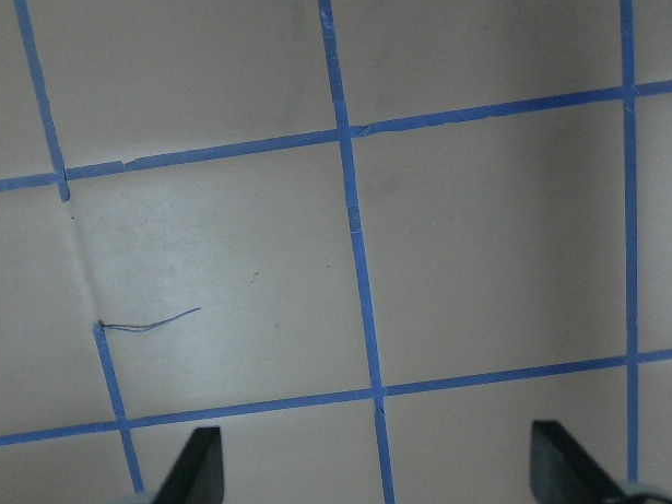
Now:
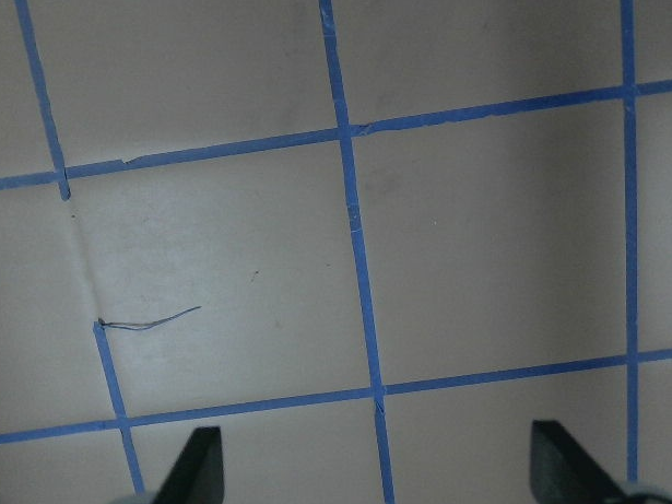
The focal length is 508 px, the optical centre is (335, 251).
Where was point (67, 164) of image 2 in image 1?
[66, 166]
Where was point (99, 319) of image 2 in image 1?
[99, 321]
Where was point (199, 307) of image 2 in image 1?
[199, 309]
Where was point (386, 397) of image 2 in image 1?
[386, 398]
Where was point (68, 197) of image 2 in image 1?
[67, 198]
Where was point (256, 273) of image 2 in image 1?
[256, 275]
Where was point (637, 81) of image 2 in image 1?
[637, 82]
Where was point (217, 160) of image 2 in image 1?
[217, 161]
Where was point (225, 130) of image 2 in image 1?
[225, 131]
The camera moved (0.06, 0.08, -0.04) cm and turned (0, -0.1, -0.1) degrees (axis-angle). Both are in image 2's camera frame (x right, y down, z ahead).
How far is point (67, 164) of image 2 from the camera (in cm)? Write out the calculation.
In image 1: (66, 166)
Lens distortion: small
Without the rotation = (66, 166) rotated by (0, 0.1, 0.1) degrees = (67, 166)
Shift in y = 166 − 164 = 2 px, too small to triangulate
Depth by eye ≈ 43.6 cm
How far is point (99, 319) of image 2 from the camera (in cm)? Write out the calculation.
In image 1: (99, 321)
Lens distortion: small
Without the rotation = (99, 321) rotated by (0, 0.1, 0.1) degrees = (100, 321)
Shift in y = 321 − 319 = 2 px, too small to triangulate
Depth by eye ≈ 46.6 cm
